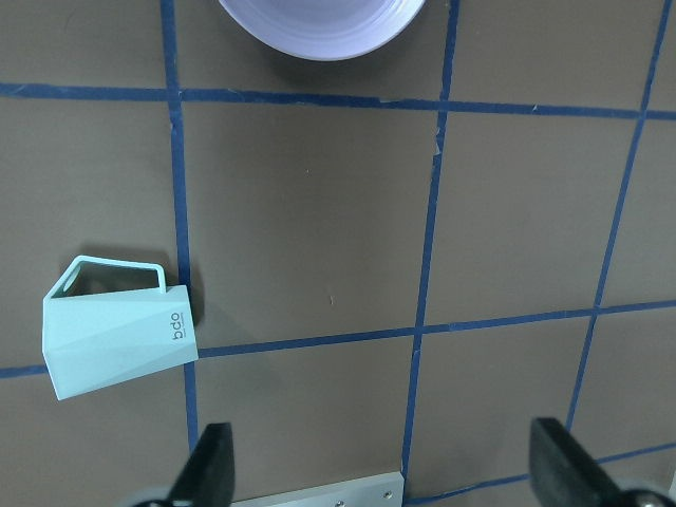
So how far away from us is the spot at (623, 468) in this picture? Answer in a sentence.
The scene depth at the spot at (623, 468) is 28.7 inches.
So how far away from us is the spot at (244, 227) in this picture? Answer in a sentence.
The scene depth at the spot at (244, 227) is 17.6 inches.
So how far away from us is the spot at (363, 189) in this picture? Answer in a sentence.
The scene depth at the spot at (363, 189) is 18.4 inches.
